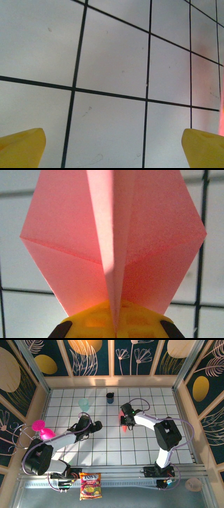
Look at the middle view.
From where the camera sits, does the spot at pixel (68, 220) lie nearer than the white tiled bench near (21, 310)?
A: No
B: Yes
Answer: B
Distance from the spot at pixel (83, 262) to the white tiled bench near (21, 310)?
A: 0.272 metres
B: 0.132 metres
Answer: B
Which one is closer up, the spot at pixel (83, 262) or the spot at pixel (202, 188)?
A: the spot at pixel (83, 262)
B: the spot at pixel (202, 188)
Answer: A
Does the camera see the spot at pixel (63, 190) from a shorter distance than the spot at pixel (179, 295)?
A: Yes
B: No
Answer: A
closest to cam between the spot at pixel (44, 208) and the spot at pixel (26, 275)?
A: the spot at pixel (44, 208)
B: the spot at pixel (26, 275)
Answer: A
